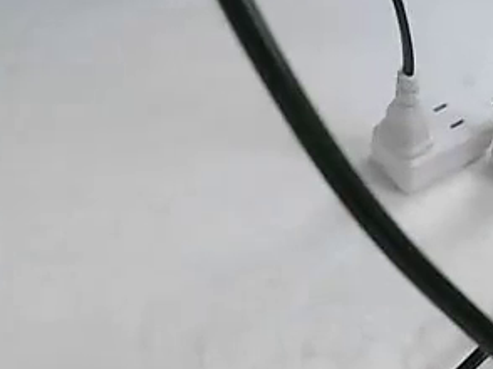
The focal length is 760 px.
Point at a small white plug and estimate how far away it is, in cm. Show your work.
Location: (423, 141)
Opposite edges: (410, 192), (445, 103)
Apparent size = √((445 − 410)² + (192 − 103)²) = 96 px
Real size ≈ 3.9 cm
Depth = focal length × real size ÷ apparent size = 760 × 3.9 ÷ 96 = 30.9 cm
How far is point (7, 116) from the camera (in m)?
0.338
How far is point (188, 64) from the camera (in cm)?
33.9
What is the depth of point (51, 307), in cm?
29.1
